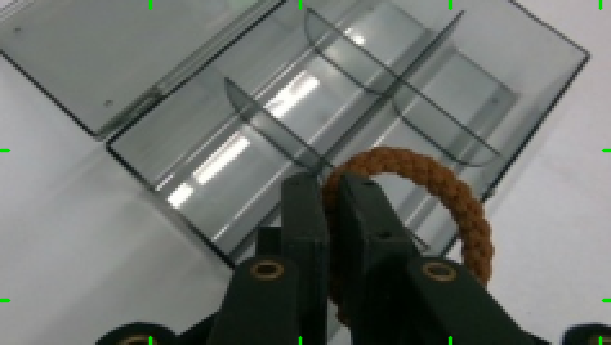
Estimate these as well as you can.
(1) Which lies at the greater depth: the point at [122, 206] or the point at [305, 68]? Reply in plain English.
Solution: I think the point at [305, 68].
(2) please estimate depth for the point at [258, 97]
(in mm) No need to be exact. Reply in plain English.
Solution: 213 millimeters, roughly.
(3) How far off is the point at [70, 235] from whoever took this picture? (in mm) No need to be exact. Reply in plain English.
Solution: It's about 181 millimeters away.
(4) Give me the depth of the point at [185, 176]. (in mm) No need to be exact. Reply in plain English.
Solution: The depth is 194 millimeters.
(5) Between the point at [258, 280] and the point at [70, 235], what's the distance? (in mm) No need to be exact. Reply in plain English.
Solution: My estimate is 151 millimeters.
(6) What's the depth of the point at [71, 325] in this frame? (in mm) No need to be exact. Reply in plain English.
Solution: 168 millimeters or so.
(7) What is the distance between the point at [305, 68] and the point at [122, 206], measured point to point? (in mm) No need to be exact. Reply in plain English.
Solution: Somewhere around 118 millimeters.
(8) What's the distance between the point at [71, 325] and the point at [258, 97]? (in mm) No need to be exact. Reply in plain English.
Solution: Close to 137 millimeters.
